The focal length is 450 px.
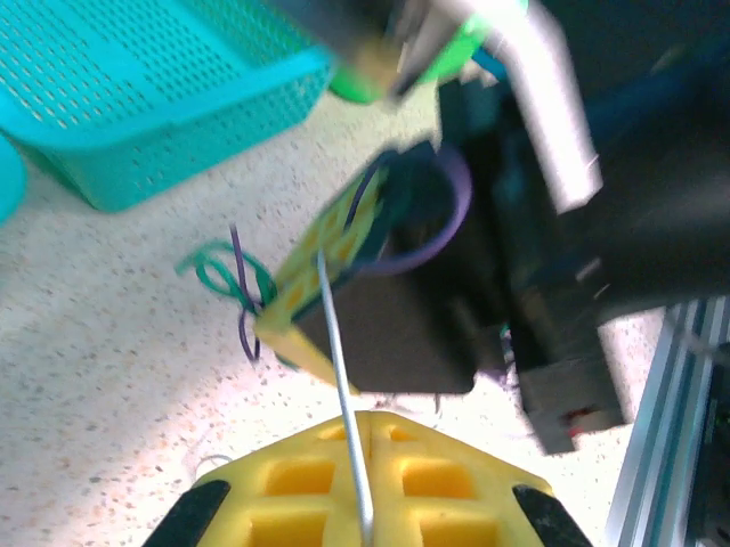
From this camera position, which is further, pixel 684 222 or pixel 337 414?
pixel 337 414

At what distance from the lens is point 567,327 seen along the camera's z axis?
0.079m

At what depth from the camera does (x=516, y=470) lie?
0.223 ft

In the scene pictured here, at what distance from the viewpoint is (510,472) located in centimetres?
6.7

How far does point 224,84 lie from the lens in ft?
0.811

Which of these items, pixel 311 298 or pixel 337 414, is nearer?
pixel 311 298

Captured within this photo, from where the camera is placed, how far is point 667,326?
412mm

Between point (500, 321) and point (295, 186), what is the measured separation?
0.913 feet

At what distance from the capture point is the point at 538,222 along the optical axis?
86mm

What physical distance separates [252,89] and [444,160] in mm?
186

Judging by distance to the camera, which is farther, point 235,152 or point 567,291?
point 235,152

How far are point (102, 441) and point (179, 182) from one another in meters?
0.180

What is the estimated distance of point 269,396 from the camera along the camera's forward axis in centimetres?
26.9

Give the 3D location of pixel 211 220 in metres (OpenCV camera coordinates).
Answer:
(-0.112, -0.038, 0.323)

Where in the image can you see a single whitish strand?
(337, 343)

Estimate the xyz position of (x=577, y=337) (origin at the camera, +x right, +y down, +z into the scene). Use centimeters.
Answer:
(3.9, 1.2, 8.0)

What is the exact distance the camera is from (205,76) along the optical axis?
396mm

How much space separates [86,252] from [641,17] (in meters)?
0.594
